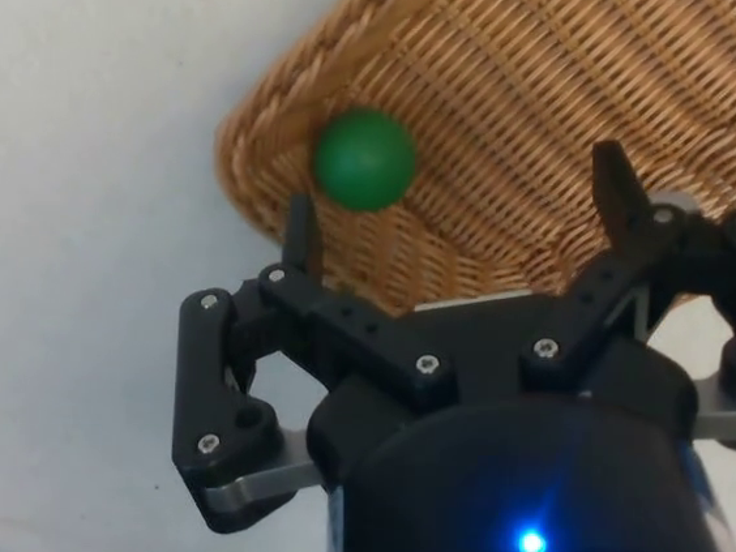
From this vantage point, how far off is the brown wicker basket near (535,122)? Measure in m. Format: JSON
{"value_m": 0.354}

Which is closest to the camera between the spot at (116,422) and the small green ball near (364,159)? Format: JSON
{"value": "small green ball near (364,159)"}

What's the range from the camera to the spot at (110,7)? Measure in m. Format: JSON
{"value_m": 0.338}

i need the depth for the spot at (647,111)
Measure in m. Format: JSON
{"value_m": 0.350}

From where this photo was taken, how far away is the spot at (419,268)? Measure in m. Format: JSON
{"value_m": 0.385}

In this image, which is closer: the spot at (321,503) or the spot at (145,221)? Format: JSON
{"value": "spot at (145,221)"}

